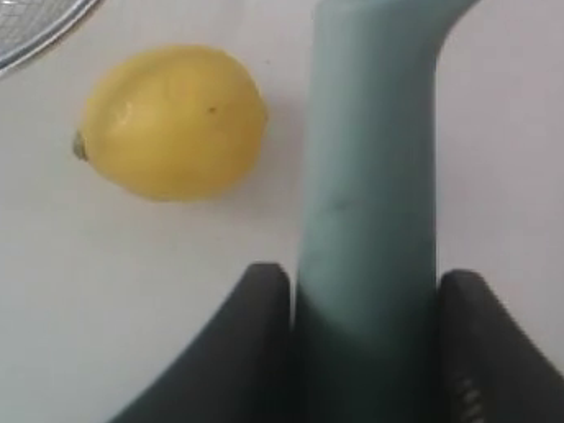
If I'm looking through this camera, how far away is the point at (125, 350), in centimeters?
It's 30.8 cm away.
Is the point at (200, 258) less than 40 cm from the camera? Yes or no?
Yes
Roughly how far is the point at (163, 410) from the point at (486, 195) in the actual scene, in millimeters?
I get 280 mm.
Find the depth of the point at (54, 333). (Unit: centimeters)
Its depth is about 30.5 cm.
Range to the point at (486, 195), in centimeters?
Looks like 34.1 cm.
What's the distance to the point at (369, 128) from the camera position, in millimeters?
Depth: 105 mm.
